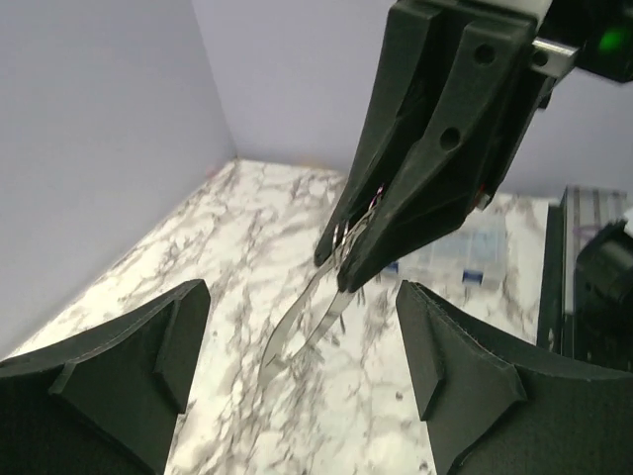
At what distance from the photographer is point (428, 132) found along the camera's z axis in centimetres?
16.5

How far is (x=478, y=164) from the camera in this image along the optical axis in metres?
0.18

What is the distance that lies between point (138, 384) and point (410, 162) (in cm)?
13.2

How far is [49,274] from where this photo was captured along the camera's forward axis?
0.64 metres

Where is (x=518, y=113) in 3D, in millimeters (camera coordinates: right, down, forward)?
(90, -58, 174)

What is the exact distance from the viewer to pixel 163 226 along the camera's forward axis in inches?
31.55

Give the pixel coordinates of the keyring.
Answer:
[320, 325]

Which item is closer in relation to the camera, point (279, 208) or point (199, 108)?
point (279, 208)

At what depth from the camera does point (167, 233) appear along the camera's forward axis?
78.1 centimetres

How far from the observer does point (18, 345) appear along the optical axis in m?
0.61

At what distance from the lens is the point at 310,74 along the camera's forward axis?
780mm

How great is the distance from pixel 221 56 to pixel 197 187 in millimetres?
291

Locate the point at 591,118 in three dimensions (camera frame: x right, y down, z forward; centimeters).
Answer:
(44.5, -20.3, 62.7)

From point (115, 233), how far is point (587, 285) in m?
0.79

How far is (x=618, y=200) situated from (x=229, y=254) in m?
0.69

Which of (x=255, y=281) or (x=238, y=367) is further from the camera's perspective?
(x=255, y=281)

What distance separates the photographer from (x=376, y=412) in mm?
452

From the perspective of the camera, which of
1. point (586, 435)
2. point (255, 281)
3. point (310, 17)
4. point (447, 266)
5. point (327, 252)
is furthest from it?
point (310, 17)
